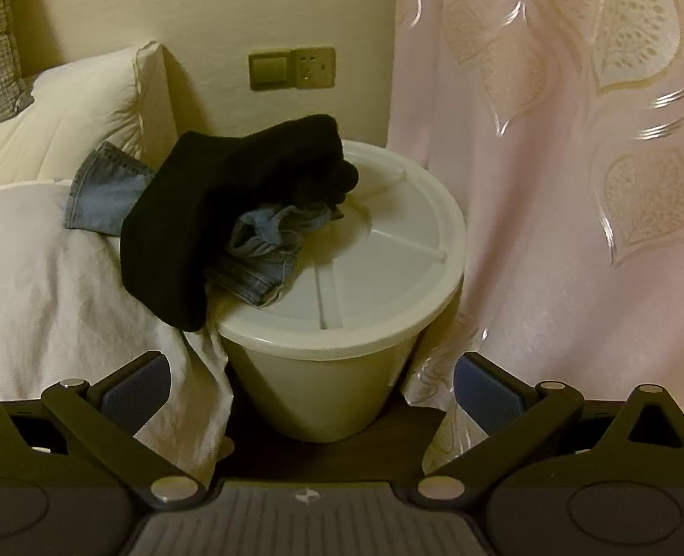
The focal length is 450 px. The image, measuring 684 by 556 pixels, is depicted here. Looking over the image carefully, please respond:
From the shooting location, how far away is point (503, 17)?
16.13 inches

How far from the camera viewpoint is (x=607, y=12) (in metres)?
0.28

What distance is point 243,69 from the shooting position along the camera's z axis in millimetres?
786

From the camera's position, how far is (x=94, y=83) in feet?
1.98

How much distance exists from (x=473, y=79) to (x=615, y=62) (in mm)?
283

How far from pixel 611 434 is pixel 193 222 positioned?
0.45 m

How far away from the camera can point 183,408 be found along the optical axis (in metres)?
0.55

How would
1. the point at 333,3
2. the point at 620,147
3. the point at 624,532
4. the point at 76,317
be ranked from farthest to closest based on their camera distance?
the point at 333,3
the point at 76,317
the point at 620,147
the point at 624,532

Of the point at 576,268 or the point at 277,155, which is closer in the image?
the point at 576,268

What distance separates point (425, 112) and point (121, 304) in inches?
22.81

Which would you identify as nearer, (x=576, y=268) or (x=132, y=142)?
(x=576, y=268)

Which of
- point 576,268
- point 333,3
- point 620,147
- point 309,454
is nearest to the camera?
point 620,147

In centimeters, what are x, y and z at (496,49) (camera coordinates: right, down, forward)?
(17.9, -25.6, 43.7)

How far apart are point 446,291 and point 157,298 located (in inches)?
15.48

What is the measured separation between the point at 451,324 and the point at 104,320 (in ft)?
1.80

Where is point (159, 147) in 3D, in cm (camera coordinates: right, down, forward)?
(-33.7, -24.1, 75.4)

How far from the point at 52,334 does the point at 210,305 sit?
21.7 cm

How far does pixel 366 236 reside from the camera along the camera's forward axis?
705mm

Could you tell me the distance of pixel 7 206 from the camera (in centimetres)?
55.4

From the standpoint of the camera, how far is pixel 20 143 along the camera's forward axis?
581mm

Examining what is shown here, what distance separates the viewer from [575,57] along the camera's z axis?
40.3cm

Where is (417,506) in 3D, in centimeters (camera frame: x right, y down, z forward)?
(1.1, 3.2, 5.6)

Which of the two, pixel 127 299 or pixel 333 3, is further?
pixel 333 3
